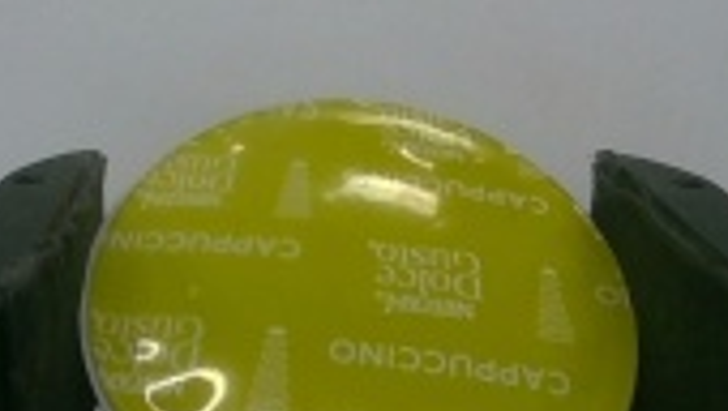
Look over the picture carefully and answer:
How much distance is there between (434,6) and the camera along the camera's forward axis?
0.632 feet

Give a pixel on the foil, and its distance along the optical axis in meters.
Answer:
(361, 323), 0.086 meters

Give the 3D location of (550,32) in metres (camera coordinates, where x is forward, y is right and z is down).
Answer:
(0.192, 0.037, -0.035)

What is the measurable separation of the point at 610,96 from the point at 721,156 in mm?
22

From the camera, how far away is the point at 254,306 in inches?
3.40

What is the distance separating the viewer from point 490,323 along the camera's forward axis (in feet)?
0.29

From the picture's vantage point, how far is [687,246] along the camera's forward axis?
0.09 metres

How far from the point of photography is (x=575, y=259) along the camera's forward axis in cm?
9.5

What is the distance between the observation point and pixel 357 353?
8.5 centimetres

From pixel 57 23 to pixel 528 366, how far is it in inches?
5.10

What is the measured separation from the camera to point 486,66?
0.18 metres

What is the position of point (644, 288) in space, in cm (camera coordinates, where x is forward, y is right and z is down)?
(9.2, 2.6, 0.8)

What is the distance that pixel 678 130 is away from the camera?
180 millimetres

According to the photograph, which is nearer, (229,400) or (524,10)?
(229,400)

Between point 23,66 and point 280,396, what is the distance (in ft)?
0.38

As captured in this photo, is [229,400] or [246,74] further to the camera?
[246,74]

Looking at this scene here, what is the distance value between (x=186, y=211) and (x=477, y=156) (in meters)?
0.03
